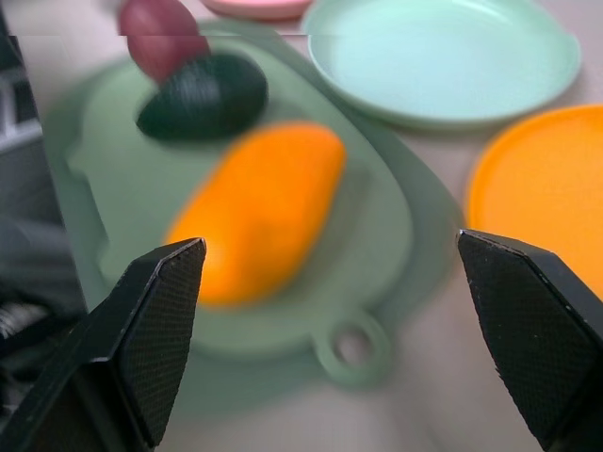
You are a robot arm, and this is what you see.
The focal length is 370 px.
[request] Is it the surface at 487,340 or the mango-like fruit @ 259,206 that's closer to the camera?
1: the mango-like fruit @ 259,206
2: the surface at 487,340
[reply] 2
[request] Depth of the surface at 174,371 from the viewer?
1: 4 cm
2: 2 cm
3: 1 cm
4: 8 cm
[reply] 4
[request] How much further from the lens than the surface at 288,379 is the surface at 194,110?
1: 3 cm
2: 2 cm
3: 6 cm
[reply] 3
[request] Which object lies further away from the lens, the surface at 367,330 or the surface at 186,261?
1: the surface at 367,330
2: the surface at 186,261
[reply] 1
